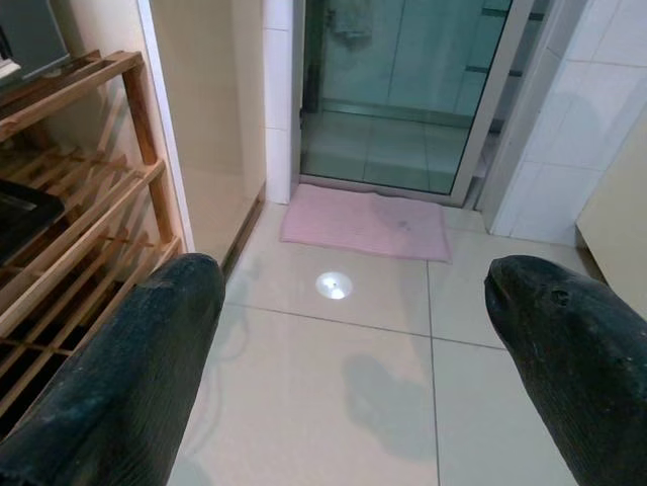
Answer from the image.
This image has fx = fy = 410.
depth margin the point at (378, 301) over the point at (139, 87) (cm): 42.2
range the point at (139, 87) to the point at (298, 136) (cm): 69.1
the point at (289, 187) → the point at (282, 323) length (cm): 49.7
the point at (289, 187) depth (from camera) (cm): 131.4
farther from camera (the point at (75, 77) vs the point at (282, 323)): point at (282, 323)
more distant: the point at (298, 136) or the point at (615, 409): point at (298, 136)
